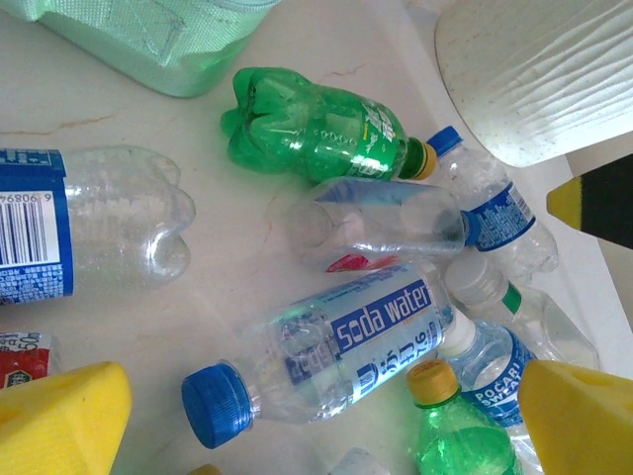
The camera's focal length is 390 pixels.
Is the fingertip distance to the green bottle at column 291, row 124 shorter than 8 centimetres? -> no
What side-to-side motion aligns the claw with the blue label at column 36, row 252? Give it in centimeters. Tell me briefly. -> 9.4 centimetres left, more or less.
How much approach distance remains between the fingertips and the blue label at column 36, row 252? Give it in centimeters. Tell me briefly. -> Still 4.1 centimetres.
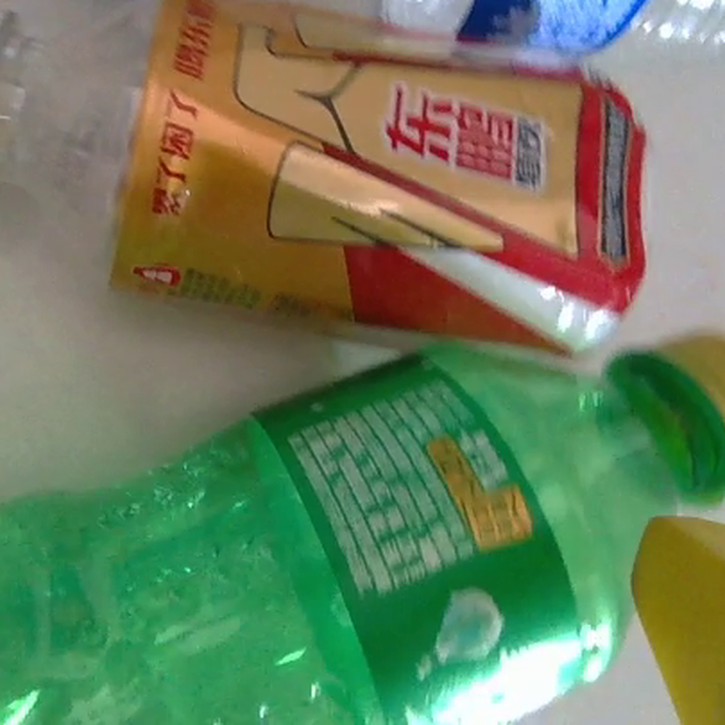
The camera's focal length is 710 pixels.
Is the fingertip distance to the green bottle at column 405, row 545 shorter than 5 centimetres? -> yes
